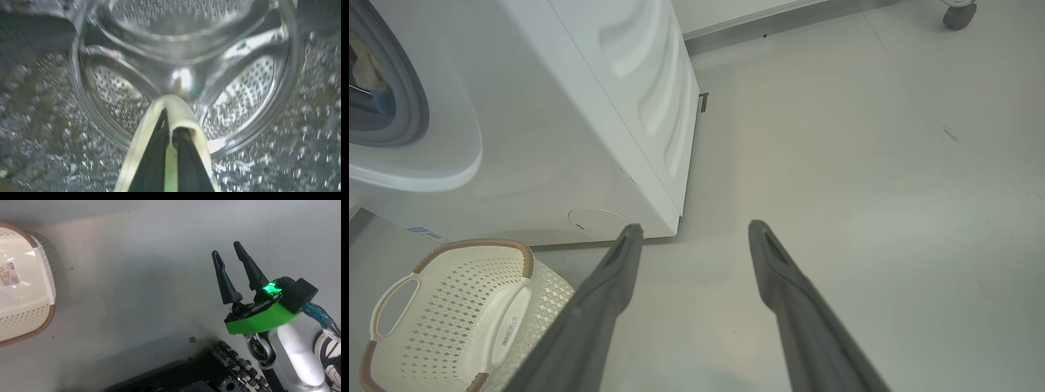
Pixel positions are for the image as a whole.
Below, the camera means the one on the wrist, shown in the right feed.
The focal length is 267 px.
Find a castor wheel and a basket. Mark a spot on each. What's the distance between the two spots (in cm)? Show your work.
Castor wheel: pixel (957, 13), depth ≈ 56.3 cm
Basket: pixel (446, 304), depth ≈ 47.2 cm
Offset across the image ≈ 122.4 cm
Depth offset = 56.3 - 47.2 = 9.1 cm
Straight-line distance = sqrt(offset across the image^2 + depth offset^2) = sqrt(122.4^2 + 9.1^2) = 122.7 cm
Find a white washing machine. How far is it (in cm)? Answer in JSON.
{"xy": [566, 109], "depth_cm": 25.0}
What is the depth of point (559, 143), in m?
0.288
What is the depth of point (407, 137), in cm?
32.4
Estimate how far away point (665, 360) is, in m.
0.367
